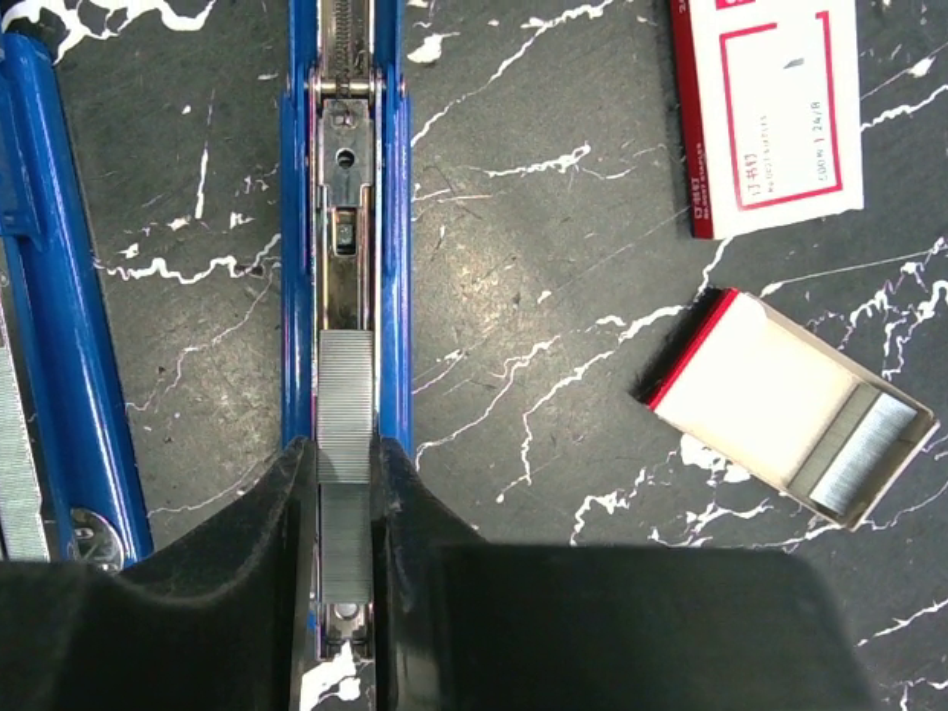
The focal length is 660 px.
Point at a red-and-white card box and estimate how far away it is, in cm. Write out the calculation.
Pixel: (768, 107)
Opposite edges: (683, 120), (860, 109)
Apparent size = sqrt((860 - 683)^2 + (120 - 109)^2) = 177 px
Real size ≈ 4.2 cm
Depth = focal length * real size / apparent size = 660 * 4.2 / 177 = 15.7 cm
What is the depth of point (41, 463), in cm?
15.9
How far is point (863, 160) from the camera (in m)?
0.17
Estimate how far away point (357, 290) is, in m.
0.15
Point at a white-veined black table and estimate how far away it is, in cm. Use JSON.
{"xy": [556, 275], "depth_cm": 17.8}
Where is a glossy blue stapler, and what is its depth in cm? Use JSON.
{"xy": [390, 229], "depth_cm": 15.5}
